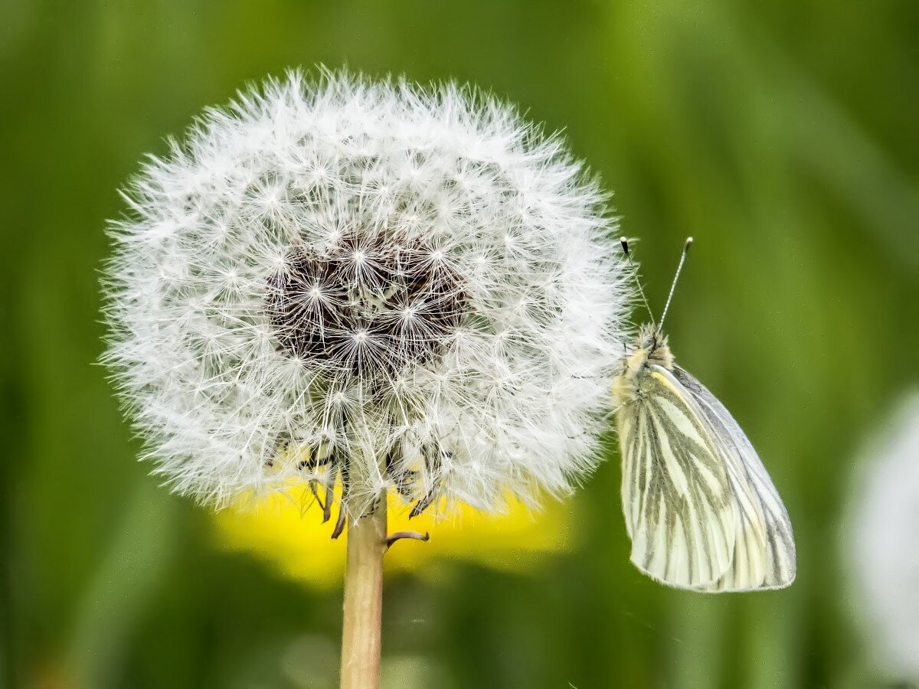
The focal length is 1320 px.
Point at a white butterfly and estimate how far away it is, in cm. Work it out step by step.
Pixel: (693, 479)
Edges: (624, 240), (743, 589)
Span in the image = sqrt((743 - 624)^2 + (589 - 240)^2) = 369 px
Actual span ≈ 3.2 cm
Depth = focal length * actual span / span in the image = 1320 * 3.2 / 369 = 11.4 cm
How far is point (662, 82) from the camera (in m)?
0.145
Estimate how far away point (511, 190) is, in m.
0.111
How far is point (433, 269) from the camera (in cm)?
10.3
